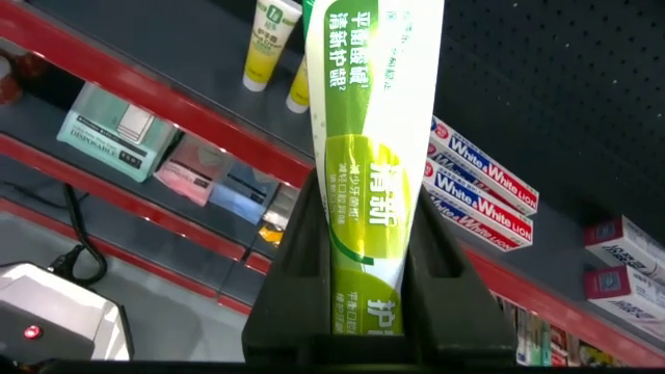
- I need to know: is the point at (x=121, y=43) over 81 cm from the camera?
- Nope
- What's the distance from my viewpoint to the point at (x=24, y=274)?
- Around 83.1 cm
- how far between the point at (x=220, y=58) and the point at (x=98, y=104)
- Around 42.5 cm
- What depth does the camera see the point at (x=220, y=58) at?
- Around 39.9 cm
- Camera-to-point at (x=186, y=214) range?
- Around 74.0 cm
- Find the depth of the point at (x=656, y=64).
- Around 48.7 cm
- Give the depth of the point at (x=98, y=104) relative to the camera.
- Around 67.3 cm
